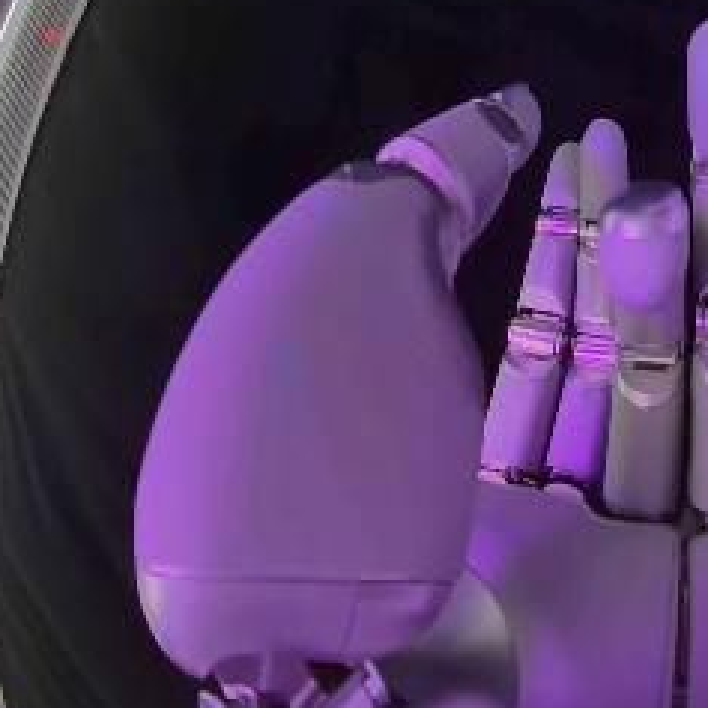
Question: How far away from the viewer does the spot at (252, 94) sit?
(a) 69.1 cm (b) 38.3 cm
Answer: a

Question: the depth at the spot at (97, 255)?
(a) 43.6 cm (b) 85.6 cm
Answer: b

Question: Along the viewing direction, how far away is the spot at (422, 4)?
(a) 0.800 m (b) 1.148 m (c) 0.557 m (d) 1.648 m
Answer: c

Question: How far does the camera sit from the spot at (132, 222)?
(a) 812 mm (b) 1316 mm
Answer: a

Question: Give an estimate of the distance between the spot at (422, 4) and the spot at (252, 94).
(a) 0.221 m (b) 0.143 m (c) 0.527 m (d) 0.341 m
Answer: d

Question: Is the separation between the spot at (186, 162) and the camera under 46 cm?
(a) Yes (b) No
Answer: b

